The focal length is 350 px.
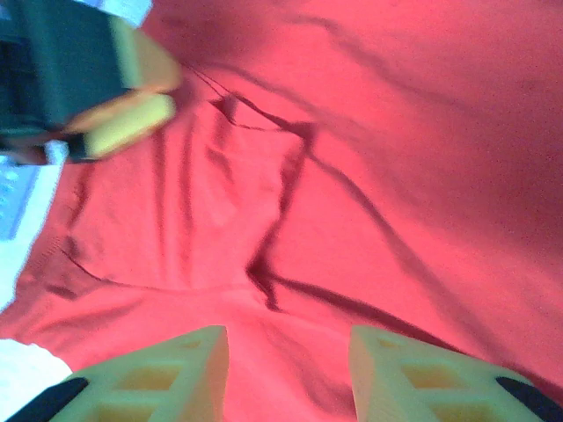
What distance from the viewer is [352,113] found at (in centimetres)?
21.1

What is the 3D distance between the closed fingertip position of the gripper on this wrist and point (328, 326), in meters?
0.104

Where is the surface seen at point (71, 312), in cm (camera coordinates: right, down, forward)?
(-17.2, 8.0, 27.8)

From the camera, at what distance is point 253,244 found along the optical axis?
0.225 m

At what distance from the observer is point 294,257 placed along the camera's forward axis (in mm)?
209

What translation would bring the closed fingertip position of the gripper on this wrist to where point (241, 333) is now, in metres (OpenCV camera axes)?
(-0.027, 0.040, 0.122)

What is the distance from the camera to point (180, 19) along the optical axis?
31.4 cm

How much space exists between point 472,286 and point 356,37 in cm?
16.5

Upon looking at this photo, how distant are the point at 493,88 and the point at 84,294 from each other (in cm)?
31.2

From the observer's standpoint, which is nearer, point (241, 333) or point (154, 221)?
point (241, 333)

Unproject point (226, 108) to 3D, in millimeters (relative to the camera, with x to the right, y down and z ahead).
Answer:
(-43, -81, 263)

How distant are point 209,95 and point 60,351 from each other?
0.819 feet

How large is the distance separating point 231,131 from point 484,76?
0.533ft

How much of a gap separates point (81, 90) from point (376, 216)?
15.8cm

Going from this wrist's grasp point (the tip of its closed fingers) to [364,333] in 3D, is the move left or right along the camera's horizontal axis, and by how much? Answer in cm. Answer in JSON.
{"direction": "right", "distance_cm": 1.8}

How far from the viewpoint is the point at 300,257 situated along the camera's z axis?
0.207 m

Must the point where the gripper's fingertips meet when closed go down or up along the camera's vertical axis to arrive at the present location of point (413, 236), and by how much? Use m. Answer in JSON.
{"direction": "up", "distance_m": 0.023}

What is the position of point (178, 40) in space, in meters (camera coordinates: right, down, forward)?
(-0.095, -0.158, 0.310)

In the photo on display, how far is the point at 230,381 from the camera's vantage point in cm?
21.2

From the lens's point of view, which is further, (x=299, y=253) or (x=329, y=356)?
(x=299, y=253)

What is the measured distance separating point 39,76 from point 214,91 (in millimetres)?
139

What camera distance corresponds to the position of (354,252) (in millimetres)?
192

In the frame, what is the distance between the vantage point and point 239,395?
20.7 centimetres

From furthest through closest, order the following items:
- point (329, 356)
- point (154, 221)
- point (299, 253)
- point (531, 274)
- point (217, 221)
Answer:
point (154, 221) → point (217, 221) → point (299, 253) → point (329, 356) → point (531, 274)

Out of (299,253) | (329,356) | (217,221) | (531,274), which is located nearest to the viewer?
(531,274)

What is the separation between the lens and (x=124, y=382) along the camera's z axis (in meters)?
0.067

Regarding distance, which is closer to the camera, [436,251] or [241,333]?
[436,251]
